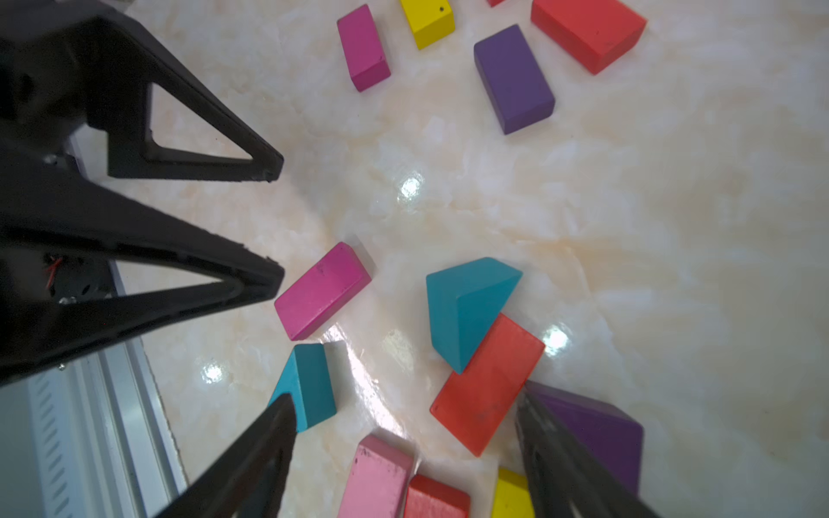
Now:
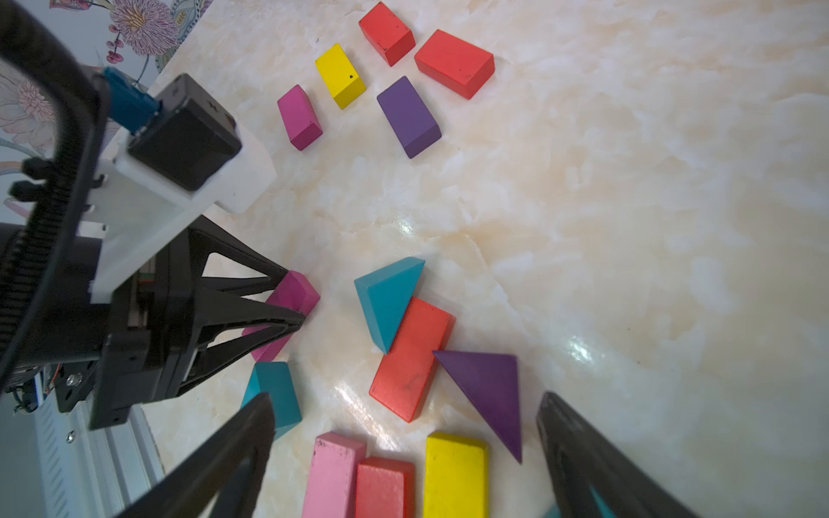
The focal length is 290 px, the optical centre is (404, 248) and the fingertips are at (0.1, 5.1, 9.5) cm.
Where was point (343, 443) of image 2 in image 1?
[391, 457]
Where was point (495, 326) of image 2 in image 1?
[591, 366]
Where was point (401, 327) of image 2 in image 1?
[482, 345]
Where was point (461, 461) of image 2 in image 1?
out of view
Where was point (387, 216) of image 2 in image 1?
[466, 200]
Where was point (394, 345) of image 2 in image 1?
[471, 365]
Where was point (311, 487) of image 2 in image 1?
[348, 497]
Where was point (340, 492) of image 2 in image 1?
[383, 511]
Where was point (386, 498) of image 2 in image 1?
out of view
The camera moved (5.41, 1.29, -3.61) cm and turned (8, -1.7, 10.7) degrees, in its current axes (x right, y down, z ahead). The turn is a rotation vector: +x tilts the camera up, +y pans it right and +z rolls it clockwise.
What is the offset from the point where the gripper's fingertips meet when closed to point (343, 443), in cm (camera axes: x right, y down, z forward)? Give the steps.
Match in image 1: (391, 457)
Lens distortion: small
With the camera's turn undone = (391, 457) rotated by (-8, 1.7, -10.7) degrees = (446, 524)
Shift in x = 446 − 343 = 103 px
Pixels from centre = 446 − 404 = 42 px
Depth = (focal length × move right − pixels from centre × move ahead) ÷ shift = (290 × 5.41 − 42 × (-3.61)) ÷ 103 = (1568.9 − (-151.62)) ÷ 103 = 1720.52 ÷ 103 = 16.7 cm
Right of the camera ≈ -3.5 cm
Down from the camera ≈ 10.5 cm
Offset = (right, down, depth) − fingertips = (-3.5, 10.5, 16.7) − (0.1, 5.1, 9.5) = (-3.6, 5.4, 7.2) cm
Would the fingertips close on that exact spot? no
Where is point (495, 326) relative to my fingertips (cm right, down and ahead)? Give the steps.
Match in image 1: (591, 366)
Lens distortion: small
With the camera's turn undone = (591, 366) rotated by (-8, 1.7, -10.7) degrees = (640, 377)
Shift in x = 640 − 495 = 145 px
Pixels from centre = 640 − 404 = 236 px
Depth = (focal length × move right − pixels from centre × move ahead) ÷ shift = (290 × 5.41 − 236 × (-3.61)) ÷ 145 = (1568.9 − (-851.96)) ÷ 145 = 2420.86 ÷ 145 = 16.7 cm
Right of the camera ≈ 5.2 cm
Down from the camera ≈ 4.2 cm
Offset = (right, down, depth) − fingertips = (5.2, 4.2, 16.7) − (0.1, 5.1, 9.5) = (5.1, -0.9, 7.2) cm
Would the fingertips close on that exact spot? no
